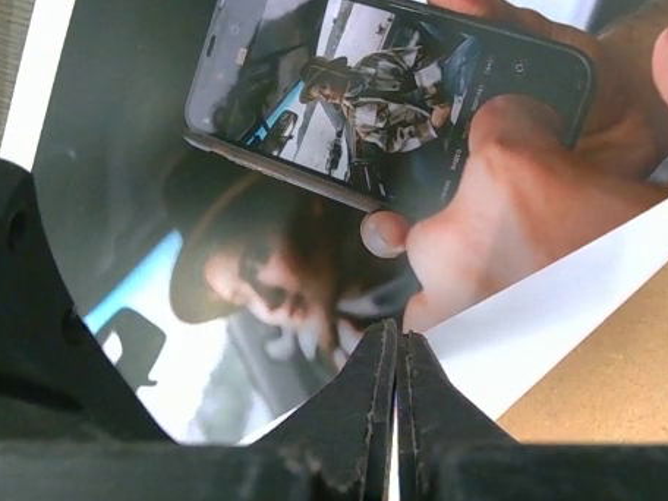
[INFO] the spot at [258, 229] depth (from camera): 244 mm
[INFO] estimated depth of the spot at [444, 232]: 217 mm
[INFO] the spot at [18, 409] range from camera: 148 mm
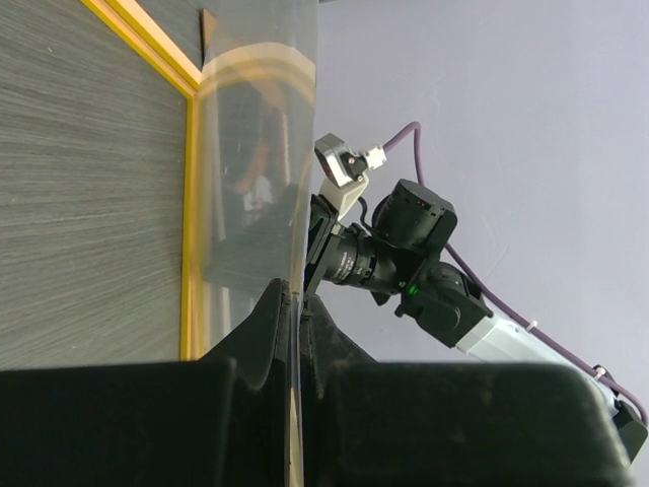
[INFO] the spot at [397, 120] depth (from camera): 814 mm
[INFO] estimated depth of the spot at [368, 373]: 35 mm
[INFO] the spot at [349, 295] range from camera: 879 mm
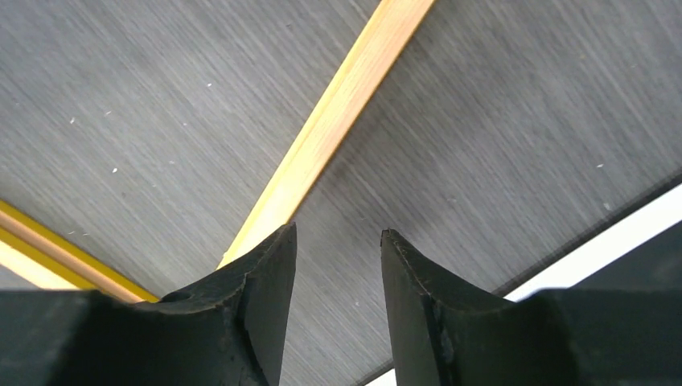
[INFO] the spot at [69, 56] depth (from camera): 185 mm
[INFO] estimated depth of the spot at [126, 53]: 181 mm
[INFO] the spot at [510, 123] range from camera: 168 mm
